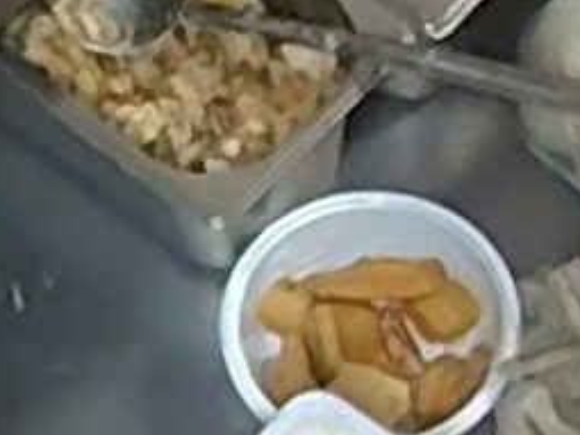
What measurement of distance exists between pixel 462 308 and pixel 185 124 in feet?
0.659

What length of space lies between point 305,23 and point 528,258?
0.791 ft

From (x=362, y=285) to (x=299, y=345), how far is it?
5.4cm

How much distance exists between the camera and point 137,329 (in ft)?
3.180

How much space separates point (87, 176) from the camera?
0.990 m

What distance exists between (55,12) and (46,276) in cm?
17.1

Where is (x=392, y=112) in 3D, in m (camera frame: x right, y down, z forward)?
(0.070, -0.072, 1.051)

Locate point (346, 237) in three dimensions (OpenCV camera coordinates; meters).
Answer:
(0.035, 0.013, 0.938)

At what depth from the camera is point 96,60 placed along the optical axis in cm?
92.4

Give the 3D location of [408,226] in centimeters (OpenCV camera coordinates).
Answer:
(7.1, 0.5, 91.9)

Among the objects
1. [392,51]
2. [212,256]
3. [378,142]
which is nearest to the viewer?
[392,51]

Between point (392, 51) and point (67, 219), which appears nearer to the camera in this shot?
point (392, 51)

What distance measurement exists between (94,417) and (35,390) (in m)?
0.044

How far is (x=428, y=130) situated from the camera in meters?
1.038

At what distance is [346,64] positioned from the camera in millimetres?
889

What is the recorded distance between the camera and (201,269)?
96.8 cm

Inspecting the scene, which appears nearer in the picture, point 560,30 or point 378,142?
point 560,30

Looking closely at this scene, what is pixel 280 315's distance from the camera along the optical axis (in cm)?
94.7

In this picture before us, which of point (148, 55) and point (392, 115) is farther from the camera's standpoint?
point (392, 115)

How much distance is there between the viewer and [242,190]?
2.908 ft

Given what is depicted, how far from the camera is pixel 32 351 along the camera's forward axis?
3.200 feet

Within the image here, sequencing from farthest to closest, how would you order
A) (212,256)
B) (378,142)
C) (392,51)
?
(378,142) → (212,256) → (392,51)
